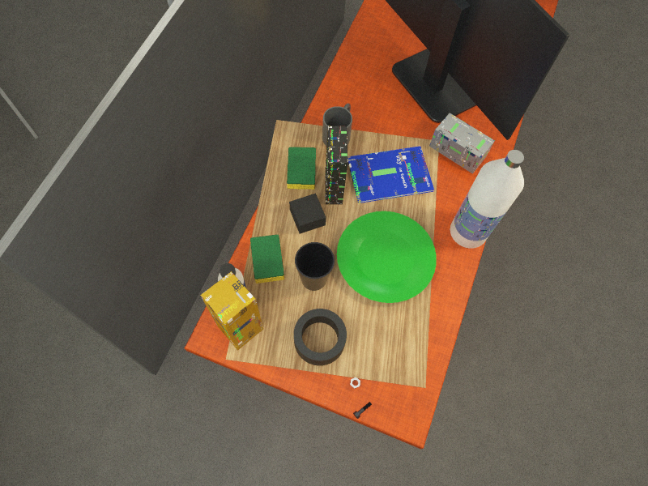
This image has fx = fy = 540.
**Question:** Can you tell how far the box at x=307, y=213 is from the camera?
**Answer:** ~1.22 meters

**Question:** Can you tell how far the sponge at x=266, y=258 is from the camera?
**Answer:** ~1.18 meters

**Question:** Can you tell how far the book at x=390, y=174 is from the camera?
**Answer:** ~1.31 meters

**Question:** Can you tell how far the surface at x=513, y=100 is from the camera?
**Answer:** ~1.20 meters

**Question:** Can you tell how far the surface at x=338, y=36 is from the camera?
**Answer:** ~2.65 meters

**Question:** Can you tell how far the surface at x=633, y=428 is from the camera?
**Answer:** ~1.92 meters

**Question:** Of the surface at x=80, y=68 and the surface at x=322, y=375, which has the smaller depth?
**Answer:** The surface at x=322, y=375

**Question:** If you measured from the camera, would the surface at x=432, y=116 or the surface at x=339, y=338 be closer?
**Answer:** The surface at x=339, y=338

